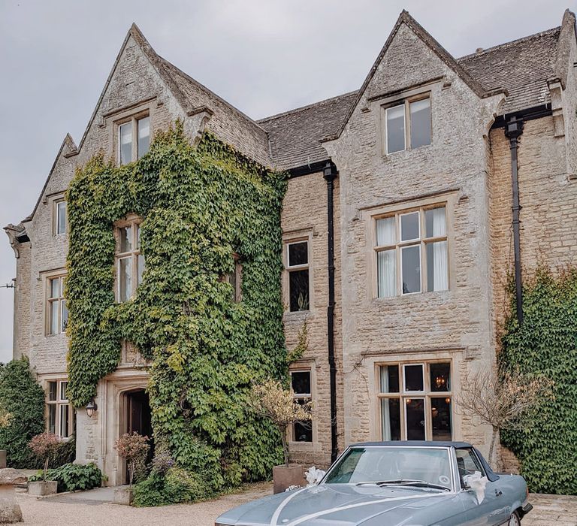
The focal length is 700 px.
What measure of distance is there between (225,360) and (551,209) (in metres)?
7.09

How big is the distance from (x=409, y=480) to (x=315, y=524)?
4.81 ft

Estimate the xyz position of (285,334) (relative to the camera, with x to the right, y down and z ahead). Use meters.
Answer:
(-0.06, 1.65, 16.16)

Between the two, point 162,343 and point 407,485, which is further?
point 162,343

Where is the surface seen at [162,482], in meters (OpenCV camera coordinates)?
(-2.29, 3.99, 12.69)

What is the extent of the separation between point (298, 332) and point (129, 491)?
524 cm

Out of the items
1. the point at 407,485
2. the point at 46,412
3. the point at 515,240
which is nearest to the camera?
the point at 407,485

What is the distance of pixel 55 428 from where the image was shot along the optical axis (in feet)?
60.9

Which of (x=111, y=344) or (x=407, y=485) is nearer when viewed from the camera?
(x=407, y=485)

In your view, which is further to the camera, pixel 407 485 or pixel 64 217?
pixel 64 217

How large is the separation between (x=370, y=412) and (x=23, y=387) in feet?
32.7

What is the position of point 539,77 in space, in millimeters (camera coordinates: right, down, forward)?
(5249, -3883, 14547)

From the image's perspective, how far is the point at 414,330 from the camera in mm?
13945

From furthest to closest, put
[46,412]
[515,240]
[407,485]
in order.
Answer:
[46,412] → [515,240] → [407,485]

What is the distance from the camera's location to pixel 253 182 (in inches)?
631

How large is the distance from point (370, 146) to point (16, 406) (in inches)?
456

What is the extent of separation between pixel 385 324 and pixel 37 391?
33.0ft

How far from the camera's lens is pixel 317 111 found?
1891cm

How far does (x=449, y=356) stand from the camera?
13453 millimetres

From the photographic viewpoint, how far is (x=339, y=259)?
15.6 meters

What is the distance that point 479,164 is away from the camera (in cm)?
1368

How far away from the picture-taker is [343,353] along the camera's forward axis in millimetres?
14734

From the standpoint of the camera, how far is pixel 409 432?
13875 millimetres
